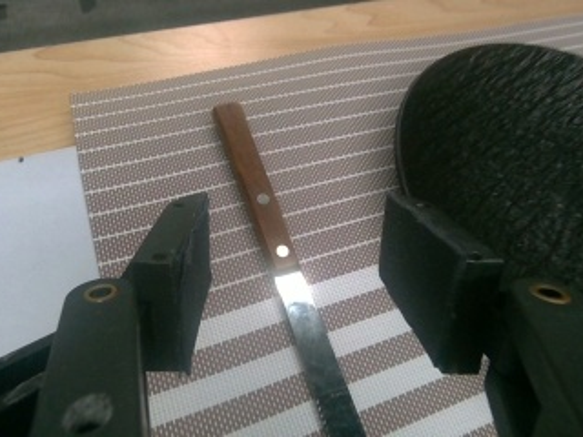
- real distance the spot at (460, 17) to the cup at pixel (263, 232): not visible
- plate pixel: (529, 153)
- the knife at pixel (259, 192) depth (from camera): 193 mm
